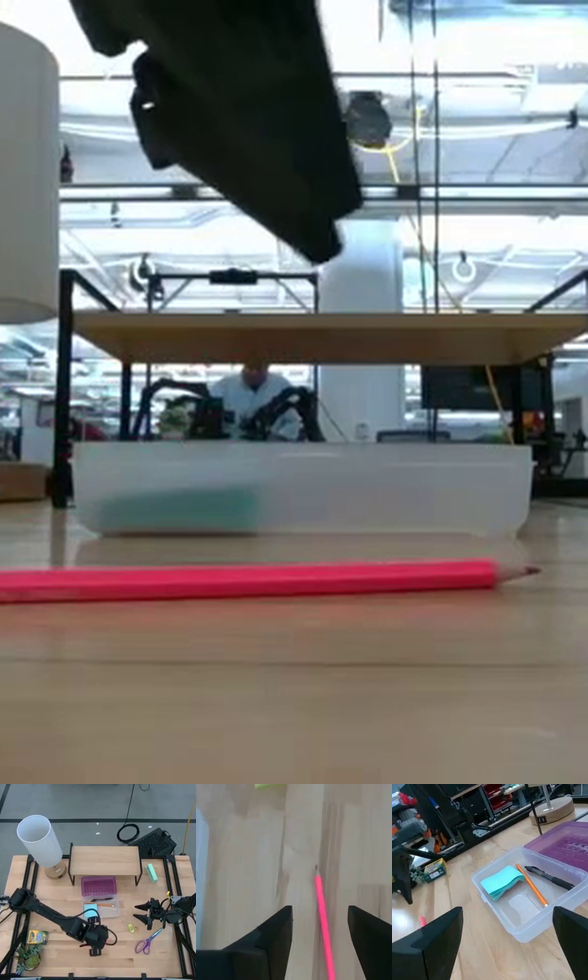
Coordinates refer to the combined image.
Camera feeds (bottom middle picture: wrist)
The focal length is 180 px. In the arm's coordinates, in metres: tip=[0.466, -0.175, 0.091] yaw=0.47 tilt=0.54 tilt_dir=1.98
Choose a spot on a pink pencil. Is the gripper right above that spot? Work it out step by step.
Pink pencil: pixel (321, 914)
Spot straight below the gripper: (312, 915)
Offset right in the picture ≈ 0.010 m
Offset up in the picture ≈ 0.002 m
Picture right, in the arm's axes = (cos(yaw), sin(yaw)) = (cos(0.47), sin(0.47)) = (0.892, 0.453)
Picture up, in the arm's axes = (-sin(yaw), cos(yaw)) = (-0.453, 0.892)
Move = offset right · picture right + offset up · picture up = 0.010 · (0.892, 0.453) + 0.002 · (-0.453, 0.892) = (0.008, 0.006) m
Goal = tip + move = (0.466, -0.175) + (0.008, 0.006) = (0.474, -0.169) m
Length of the move = √(0.008² + 0.006²) = 0.010 m
Lined up (within 0.02 m)? 0.010 < 0.02, so yes
